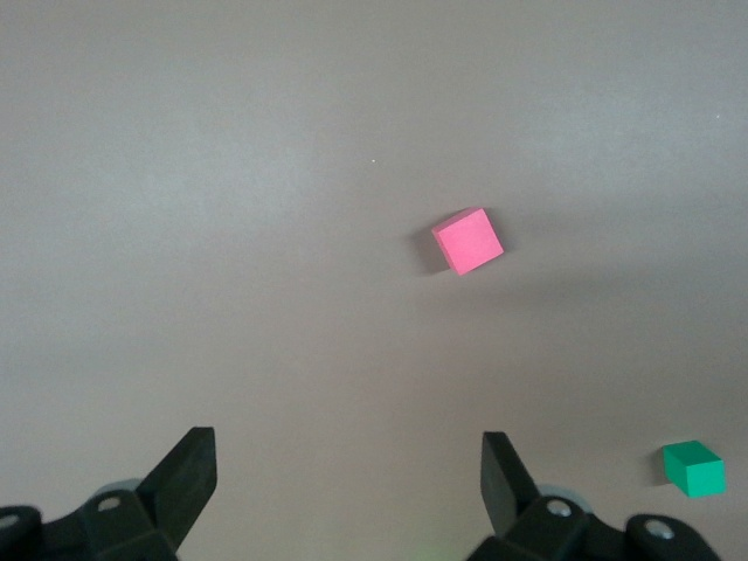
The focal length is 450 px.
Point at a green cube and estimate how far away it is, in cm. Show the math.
Position in the image: (694, 468)
Endpoints: (690, 441), (698, 495)
Size in the image = √((698 − 690)² + (495 − 441)²) = 55 px
Actual size ≈ 7.0 cm
Depth = focal length × actual size ÷ size in the image = 450 × 7.0 ÷ 55 = 57.3 cm
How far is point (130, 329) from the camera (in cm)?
60.9
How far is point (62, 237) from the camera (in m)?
0.58
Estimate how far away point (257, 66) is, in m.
0.55
